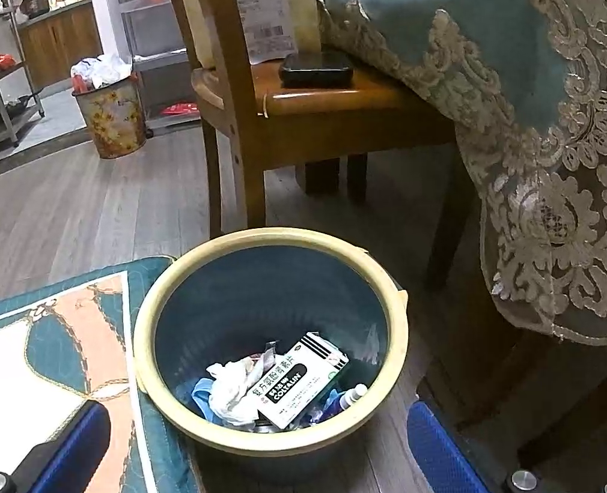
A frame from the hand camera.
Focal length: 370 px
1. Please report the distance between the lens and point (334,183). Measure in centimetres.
I'd say 97.3 centimetres.
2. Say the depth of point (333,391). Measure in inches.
Looks like 17.8 inches.
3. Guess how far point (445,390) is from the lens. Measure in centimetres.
Its depth is about 45.4 centimetres.
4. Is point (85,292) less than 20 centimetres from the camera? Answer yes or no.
no
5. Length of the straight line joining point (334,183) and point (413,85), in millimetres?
Looks like 601 millimetres.
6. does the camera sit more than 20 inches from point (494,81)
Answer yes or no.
no
